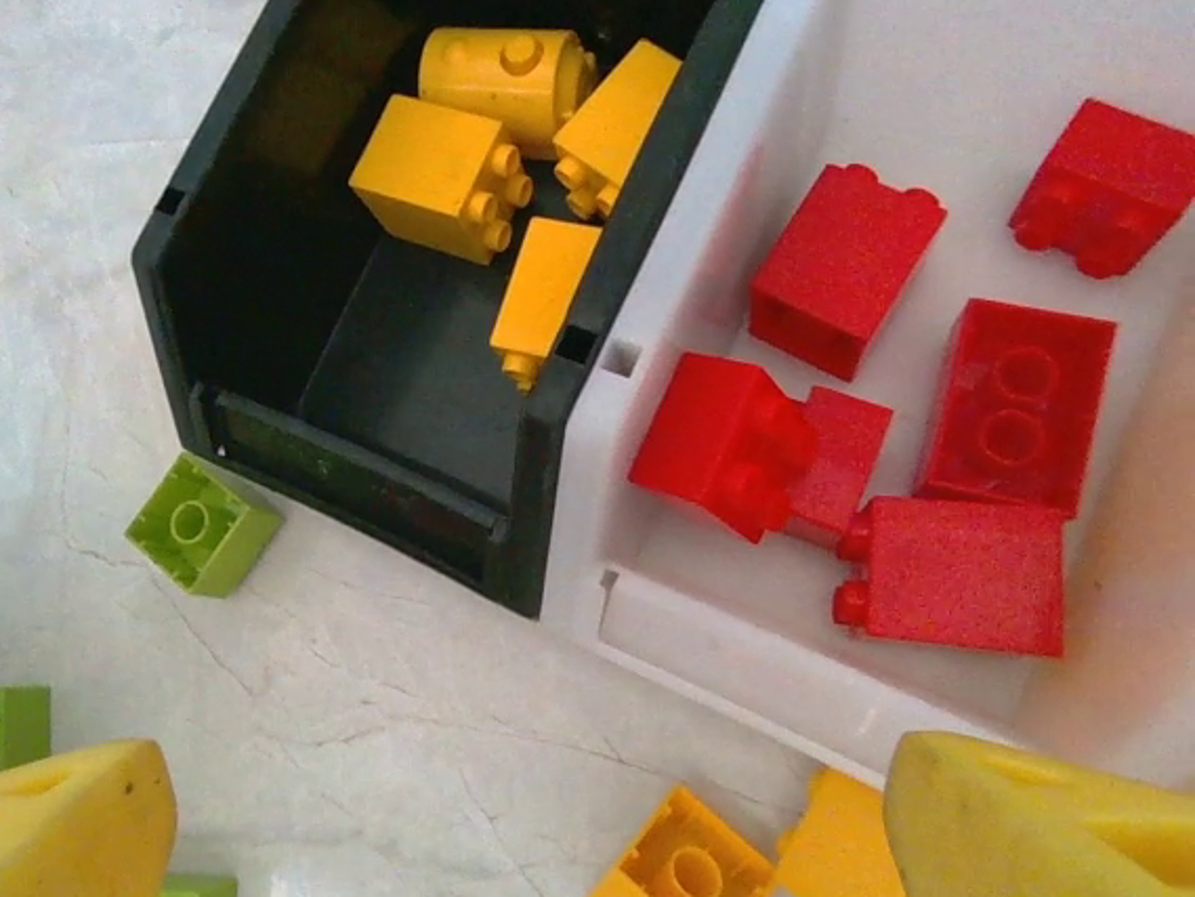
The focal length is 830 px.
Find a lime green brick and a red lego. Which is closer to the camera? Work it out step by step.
Lime green brick: pixel (202, 528), depth ≈ 25.5 cm
Red lego: pixel (847, 255), depth ≈ 19.9 cm
Comparison: 19.9 < 25.5
Answer: red lego
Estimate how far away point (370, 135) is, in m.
0.249
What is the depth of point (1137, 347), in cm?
20.6
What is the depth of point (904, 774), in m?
0.089
